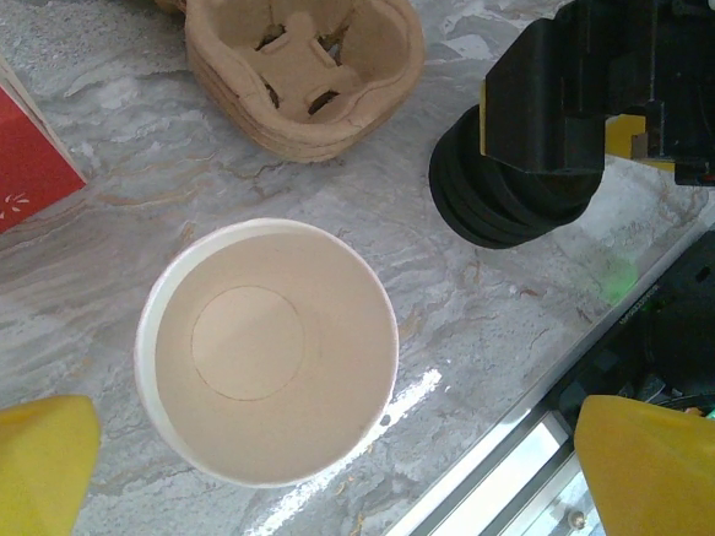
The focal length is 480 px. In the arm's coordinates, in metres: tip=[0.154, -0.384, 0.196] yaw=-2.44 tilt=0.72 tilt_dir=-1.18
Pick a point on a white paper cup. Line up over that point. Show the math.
White paper cup: at (265, 352)
Spot straight below the gripper: (251, 380)
Offset right in the picture ≈ 0.007 m
Offset up in the picture ≈ 0.014 m
Picture right, in the arm's axes = (cos(yaw), sin(yaw)) = (cos(-2.44), sin(-2.44)) = (-0.764, -0.645)
Picture up, in the arm's axes = (-sin(yaw), cos(yaw)) = (0.645, -0.764)
Move = offset right · picture right + offset up · picture up = 0.007 · (-0.764, -0.645) + 0.014 · (0.645, -0.764) = (0.004, -0.015) m
Goal = tip + move = (0.154, -0.384) + (0.004, -0.015) = (0.158, -0.399) m
Distance to move = √(0.004² + (-0.015)²) = 0.016 m
Lined up before moving (within 0.02 m)? 0.016 < 0.02, so yes
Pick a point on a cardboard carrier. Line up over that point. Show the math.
Cardboard carrier: at (299, 58)
Spot straight below the gripper: (251, 380)
Offset right in the picture ≈ 0.017 m
Offset up in the picture ≈ 0.177 m
Picture right, in the arm's axes = (cos(yaw), sin(yaw)) = (cos(-2.44), sin(-2.44)) = (-0.764, -0.645)
Picture up, in the arm's axes = (-sin(yaw), cos(yaw)) = (0.645, -0.764)
Move = offset right · picture right + offset up · picture up = 0.017 · (-0.764, -0.645) + 0.177 · (0.645, -0.764) = (0.101, -0.146) m
Goal = tip + move = (0.154, -0.384) + (0.101, -0.146) = (0.255, -0.530) m
Distance to move = √(0.101² + (-0.146)²) = 0.178 m
Lined up before moving (within 0.02 m)? 0.178 ≥ 0.02, so no
